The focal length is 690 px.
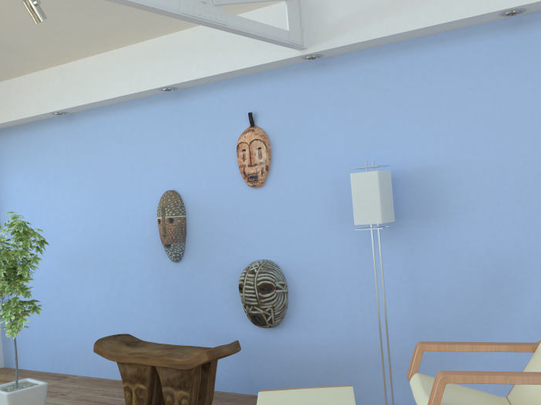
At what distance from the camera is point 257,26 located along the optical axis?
3.80 meters

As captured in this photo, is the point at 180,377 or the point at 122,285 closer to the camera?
the point at 180,377

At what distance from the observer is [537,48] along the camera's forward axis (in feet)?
12.0

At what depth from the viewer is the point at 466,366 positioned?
3937 mm

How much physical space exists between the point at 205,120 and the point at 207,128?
0.19ft

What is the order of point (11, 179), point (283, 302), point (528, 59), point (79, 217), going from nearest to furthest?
point (528, 59)
point (283, 302)
point (79, 217)
point (11, 179)

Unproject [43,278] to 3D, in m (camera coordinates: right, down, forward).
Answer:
(-1.99, 0.67, 5.99)

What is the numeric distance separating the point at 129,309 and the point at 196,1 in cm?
285

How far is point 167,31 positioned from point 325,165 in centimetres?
147

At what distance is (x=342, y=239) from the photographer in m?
4.34

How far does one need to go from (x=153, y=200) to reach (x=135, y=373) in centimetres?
140

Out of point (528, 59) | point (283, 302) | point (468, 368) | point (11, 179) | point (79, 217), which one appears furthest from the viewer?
point (11, 179)

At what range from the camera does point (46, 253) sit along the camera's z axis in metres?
5.95

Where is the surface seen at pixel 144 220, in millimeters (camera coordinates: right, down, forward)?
(-970, 138, 5281)

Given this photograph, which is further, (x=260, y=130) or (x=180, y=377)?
(x=260, y=130)

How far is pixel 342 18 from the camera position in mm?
4045

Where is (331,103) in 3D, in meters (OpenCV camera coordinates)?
(0.38, -0.62, 4.34)

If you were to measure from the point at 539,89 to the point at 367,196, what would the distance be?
107 centimetres

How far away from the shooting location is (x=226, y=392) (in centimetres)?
491

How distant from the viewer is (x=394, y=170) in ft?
13.5

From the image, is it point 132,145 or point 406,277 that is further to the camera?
point 132,145

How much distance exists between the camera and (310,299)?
4491 mm

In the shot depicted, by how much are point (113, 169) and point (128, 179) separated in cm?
19
